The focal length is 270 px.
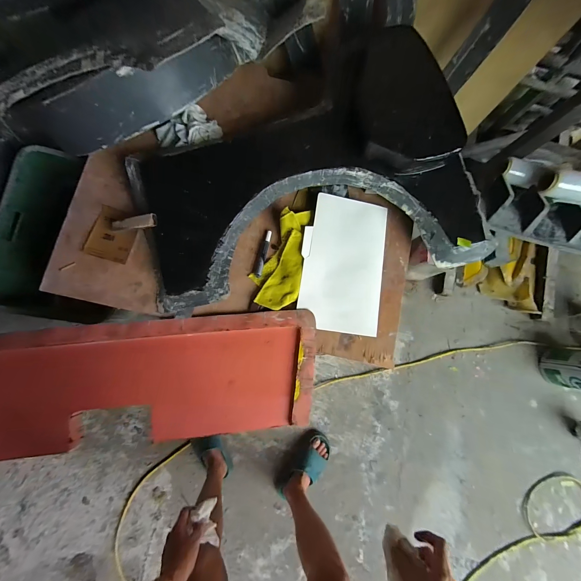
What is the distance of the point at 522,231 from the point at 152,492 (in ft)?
5.508

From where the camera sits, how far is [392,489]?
3.546 feet

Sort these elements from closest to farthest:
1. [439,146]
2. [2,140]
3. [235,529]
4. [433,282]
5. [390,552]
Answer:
1. [390,552]
2. [439,146]
3. [2,140]
4. [235,529]
5. [433,282]

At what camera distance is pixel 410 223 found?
782mm

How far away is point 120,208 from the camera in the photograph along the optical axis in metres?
0.771

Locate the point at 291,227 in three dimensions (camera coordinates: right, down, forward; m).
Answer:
(0.001, -0.170, 0.726)

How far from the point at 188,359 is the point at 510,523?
1446 millimetres

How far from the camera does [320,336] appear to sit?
718mm

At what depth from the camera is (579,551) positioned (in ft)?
3.610

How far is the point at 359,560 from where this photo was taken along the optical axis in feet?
3.411

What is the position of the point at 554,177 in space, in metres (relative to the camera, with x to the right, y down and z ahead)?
(0.872, -0.372, 0.883)

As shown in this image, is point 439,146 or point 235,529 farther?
point 235,529

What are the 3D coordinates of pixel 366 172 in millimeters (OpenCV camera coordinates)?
(199, -308, 701)

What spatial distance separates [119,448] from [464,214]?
1.431 meters

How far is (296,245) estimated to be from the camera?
2.367 feet

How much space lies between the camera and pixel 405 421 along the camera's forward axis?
113.1 cm

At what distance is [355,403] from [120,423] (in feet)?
3.104

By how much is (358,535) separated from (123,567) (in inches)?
34.84

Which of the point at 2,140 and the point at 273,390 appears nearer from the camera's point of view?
the point at 273,390

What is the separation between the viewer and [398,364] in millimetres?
1170

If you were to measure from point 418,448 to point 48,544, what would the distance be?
1.449m

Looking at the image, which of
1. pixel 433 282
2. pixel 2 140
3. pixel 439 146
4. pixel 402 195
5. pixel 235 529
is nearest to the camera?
pixel 439 146

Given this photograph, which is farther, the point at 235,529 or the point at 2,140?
the point at 235,529
